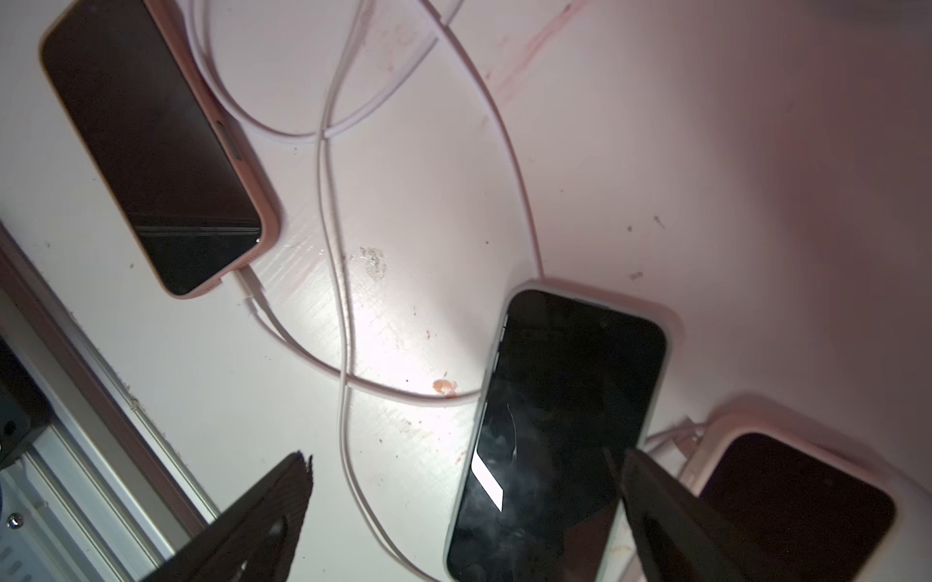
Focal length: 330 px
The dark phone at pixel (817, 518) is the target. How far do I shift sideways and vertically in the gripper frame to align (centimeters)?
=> Right: 15.1 cm, down: 5.7 cm.
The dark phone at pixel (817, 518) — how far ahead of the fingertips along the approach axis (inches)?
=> About 0.8 in.
